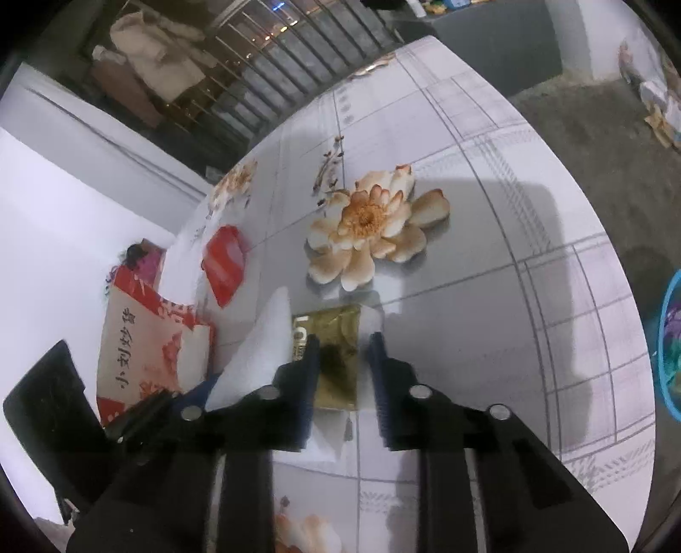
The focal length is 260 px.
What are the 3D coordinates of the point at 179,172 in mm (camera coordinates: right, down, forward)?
(-1043, -683, 1289)

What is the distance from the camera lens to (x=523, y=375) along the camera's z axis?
0.391 feet

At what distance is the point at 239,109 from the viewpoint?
1.987m

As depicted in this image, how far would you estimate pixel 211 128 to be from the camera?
194.3cm

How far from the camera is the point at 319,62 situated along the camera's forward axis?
65.47 inches

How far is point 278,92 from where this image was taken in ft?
6.234

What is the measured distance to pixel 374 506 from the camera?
0.445ft

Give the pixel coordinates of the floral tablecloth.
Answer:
(489, 255)

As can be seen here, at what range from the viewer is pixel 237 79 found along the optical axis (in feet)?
5.572

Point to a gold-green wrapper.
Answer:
(336,353)

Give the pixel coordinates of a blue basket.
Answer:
(670, 348)

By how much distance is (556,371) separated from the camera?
0.108m

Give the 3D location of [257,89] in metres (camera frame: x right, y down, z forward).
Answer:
(-0.831, -1.787, 1.839)
